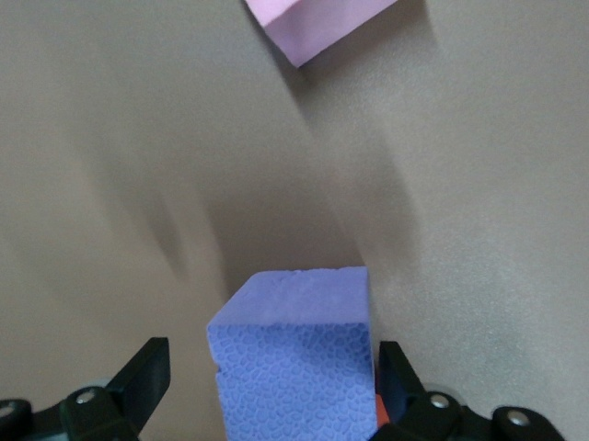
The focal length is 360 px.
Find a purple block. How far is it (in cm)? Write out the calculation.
Position in the image: (289, 340)
Edge pixels: (215, 360), (371, 352)
Size in the image = √((371 - 215)² + (360 - 352)²) = 156 px
Physical size ≈ 5.8 cm
Depth = focal length · physical size / size in the image = 360 · 5.8 / 156 = 13.4 cm
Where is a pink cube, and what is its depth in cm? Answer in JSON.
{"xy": [304, 28], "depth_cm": 12.3}
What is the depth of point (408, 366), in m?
0.13
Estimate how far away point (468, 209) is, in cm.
16.2
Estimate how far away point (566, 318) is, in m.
0.16
